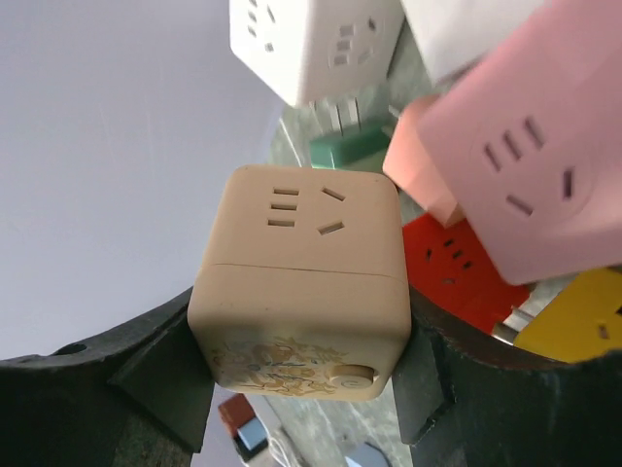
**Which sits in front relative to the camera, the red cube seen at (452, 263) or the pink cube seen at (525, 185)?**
The pink cube.

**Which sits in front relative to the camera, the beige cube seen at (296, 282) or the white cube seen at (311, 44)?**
The beige cube.

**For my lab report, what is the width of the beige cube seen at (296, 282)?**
Roughly 56 mm.

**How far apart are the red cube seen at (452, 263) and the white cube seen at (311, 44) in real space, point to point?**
Roughly 109 mm.

